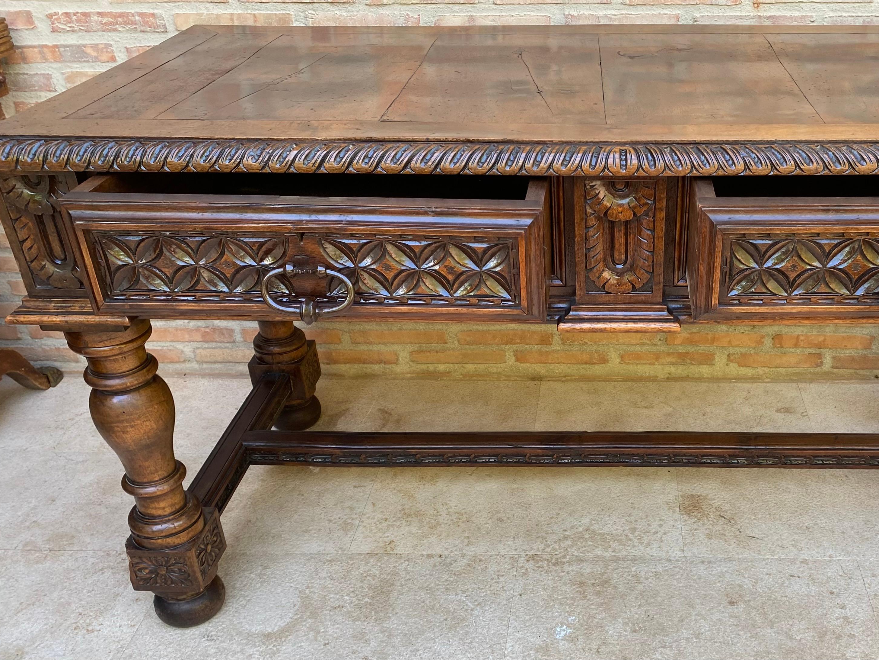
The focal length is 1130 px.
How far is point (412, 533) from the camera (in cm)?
199.1
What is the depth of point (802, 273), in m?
1.46
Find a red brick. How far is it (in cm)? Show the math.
Position in the image: (492, 20)
Endpoints: (434, 20), (551, 20)
Apparent size = 551 − 434 = 117 px
Real size ≈ 21.6 cm
Distance from the camera = focal length × real size ÷ apparent size = 1130 × 21.6 ÷ 117 = 208.6 cm
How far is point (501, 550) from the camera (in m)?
1.95
